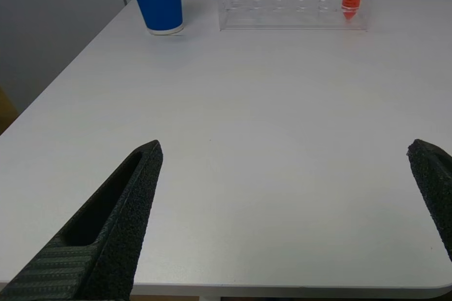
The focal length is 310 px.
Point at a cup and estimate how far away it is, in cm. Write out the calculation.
Position in the image: (161, 8)
Opposite edges: (140, 10), (182, 10)
Apparent span = 182 − 140 = 42 px
True span ≈ 6.4 cm
Distance = focal length × true span ÷ apparent span = 310 × 6.4 ÷ 42 = 47.2 cm
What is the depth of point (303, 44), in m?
0.481
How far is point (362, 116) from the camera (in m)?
0.345
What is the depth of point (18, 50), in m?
0.774
